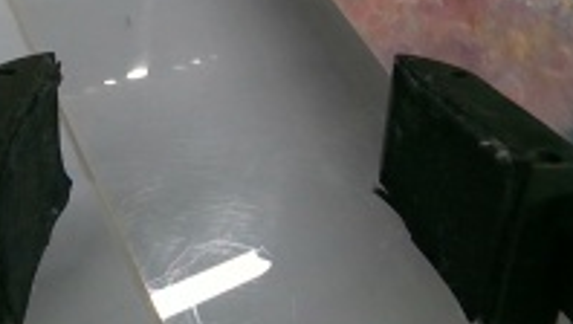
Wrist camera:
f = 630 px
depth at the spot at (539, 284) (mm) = 86
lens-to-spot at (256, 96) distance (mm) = 161
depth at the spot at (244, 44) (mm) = 165
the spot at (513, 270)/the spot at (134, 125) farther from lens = spot at (134, 125)
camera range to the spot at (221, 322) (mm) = 136
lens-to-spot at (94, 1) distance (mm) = 147
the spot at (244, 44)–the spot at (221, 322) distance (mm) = 71
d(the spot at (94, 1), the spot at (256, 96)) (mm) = 47
